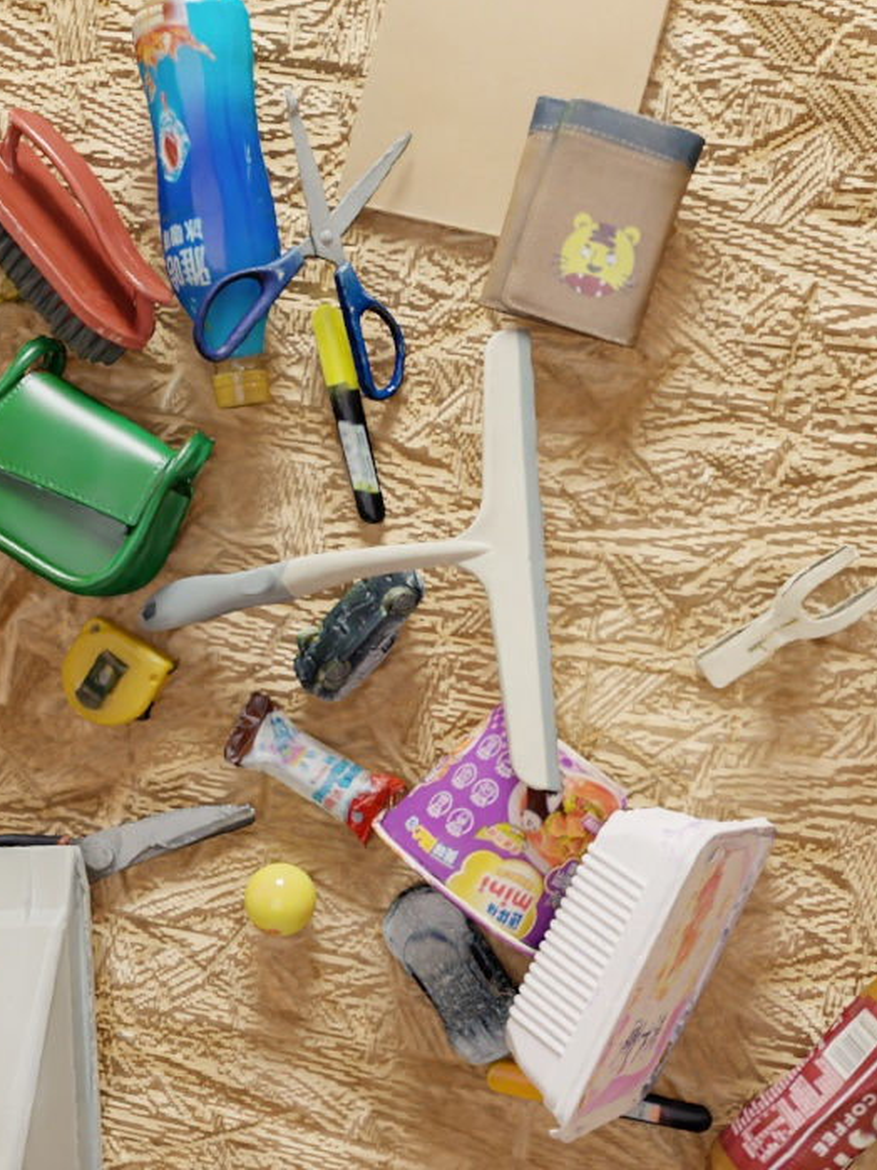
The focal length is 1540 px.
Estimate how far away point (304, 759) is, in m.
0.846
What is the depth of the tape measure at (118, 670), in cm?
87.7
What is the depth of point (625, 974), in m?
0.760
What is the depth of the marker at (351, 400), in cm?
85.1
